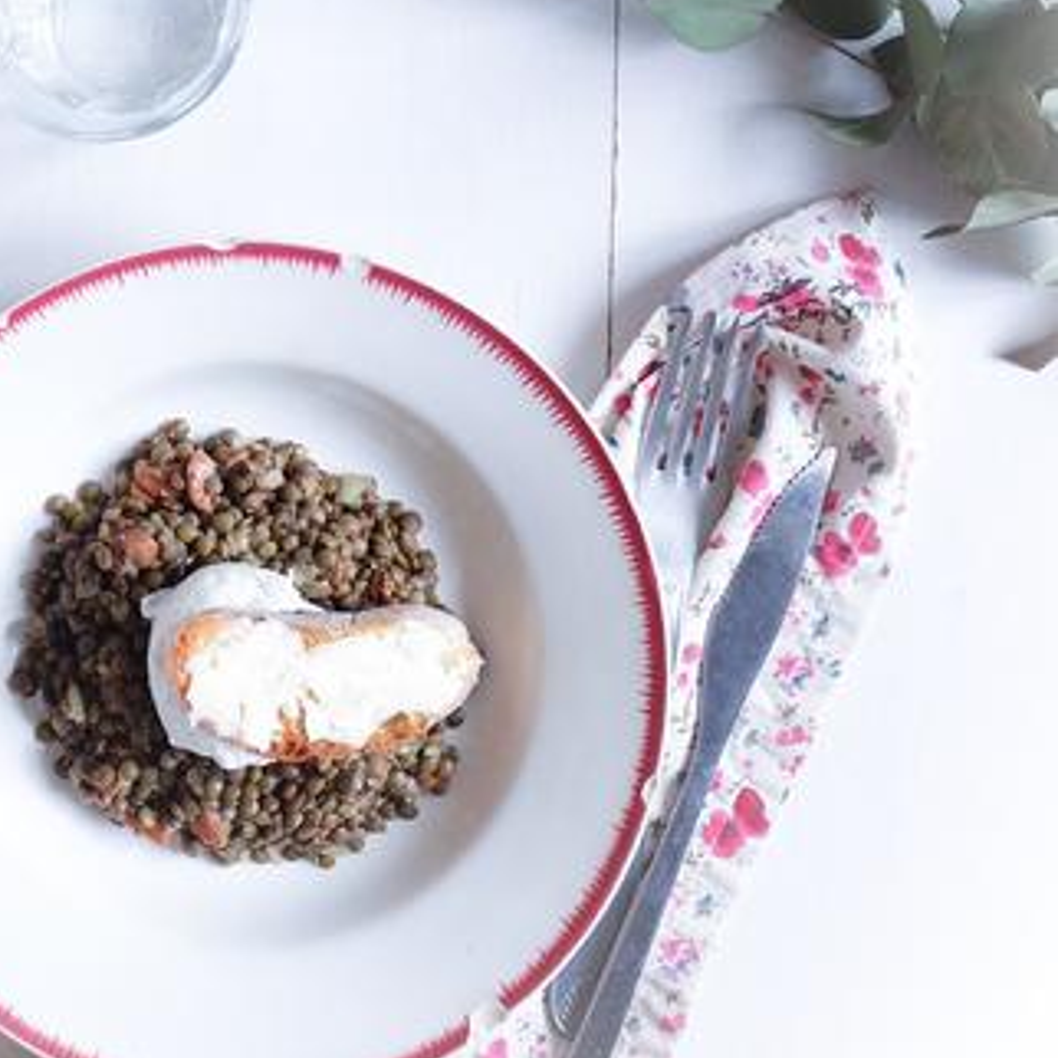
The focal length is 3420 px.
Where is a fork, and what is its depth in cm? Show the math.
Position in the image: (671, 537)
Edges: (566, 1036), (717, 313)
Size in pixels = √((717 - 566)² + (1036 - 313)²) = 739 px
Physical size ≈ 20.1 cm
Distance = focal length × physical size / size in pixels = 3420 × 20.1 / 739 = 93.0 cm
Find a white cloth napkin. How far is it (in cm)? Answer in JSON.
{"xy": [754, 780], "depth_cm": 92.8}
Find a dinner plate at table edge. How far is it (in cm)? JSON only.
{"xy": [169, 915], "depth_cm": 91.1}
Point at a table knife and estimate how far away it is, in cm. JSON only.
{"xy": [708, 747], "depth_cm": 92.2}
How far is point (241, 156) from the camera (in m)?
0.937
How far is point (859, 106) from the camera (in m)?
0.946
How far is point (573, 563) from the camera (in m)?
0.906
